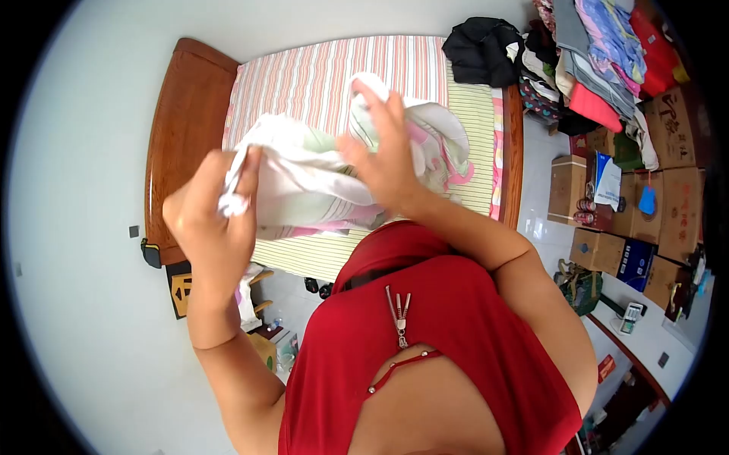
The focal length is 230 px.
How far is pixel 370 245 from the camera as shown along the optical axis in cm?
44.4

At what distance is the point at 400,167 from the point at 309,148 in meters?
0.11

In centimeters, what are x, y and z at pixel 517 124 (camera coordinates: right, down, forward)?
(84.3, -50.0, 101.8)

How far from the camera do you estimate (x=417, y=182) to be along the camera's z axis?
0.841ft

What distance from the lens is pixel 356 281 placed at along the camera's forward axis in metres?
0.37

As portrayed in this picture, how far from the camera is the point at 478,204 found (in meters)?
1.25

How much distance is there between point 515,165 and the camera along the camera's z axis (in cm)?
105.3

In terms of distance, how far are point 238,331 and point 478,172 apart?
4.401 ft

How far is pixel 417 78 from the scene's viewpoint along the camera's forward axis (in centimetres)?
123.9

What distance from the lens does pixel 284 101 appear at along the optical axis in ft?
4.92

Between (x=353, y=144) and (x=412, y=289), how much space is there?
177 millimetres

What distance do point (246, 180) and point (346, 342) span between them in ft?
0.68

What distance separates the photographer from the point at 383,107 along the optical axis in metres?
0.23

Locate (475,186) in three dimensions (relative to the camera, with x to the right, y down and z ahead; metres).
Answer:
(0.640, -0.167, 1.244)

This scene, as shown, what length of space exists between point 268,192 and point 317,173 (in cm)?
4.8

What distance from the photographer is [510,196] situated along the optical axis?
3.517 feet

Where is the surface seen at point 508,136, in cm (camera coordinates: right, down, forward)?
(80.0, -43.9, 107.3)

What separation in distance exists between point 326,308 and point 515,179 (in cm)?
118.9
